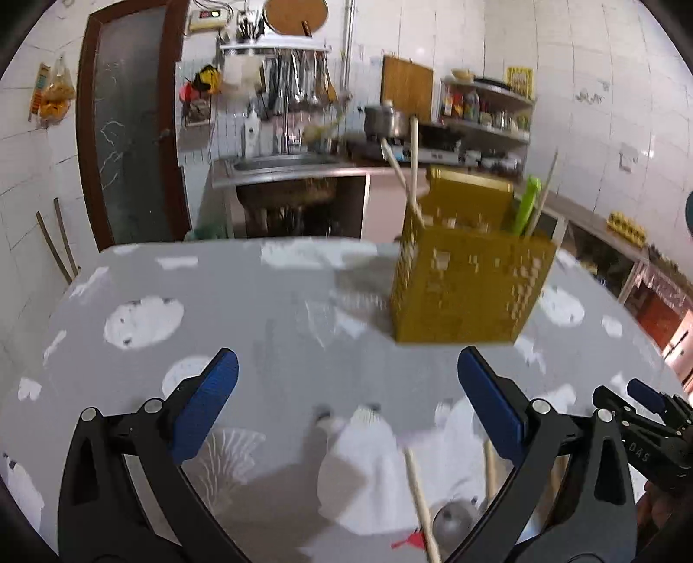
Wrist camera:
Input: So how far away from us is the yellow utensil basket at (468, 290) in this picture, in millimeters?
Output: Depth: 230 millimeters.
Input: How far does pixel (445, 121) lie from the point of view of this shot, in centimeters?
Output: Roughly 164.5 centimeters.
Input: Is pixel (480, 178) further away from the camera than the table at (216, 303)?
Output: No.
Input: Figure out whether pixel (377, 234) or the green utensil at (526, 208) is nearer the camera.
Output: The green utensil at (526, 208) is closest.
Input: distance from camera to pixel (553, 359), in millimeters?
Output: 239 millimeters or so.
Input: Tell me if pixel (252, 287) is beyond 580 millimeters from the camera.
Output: No.
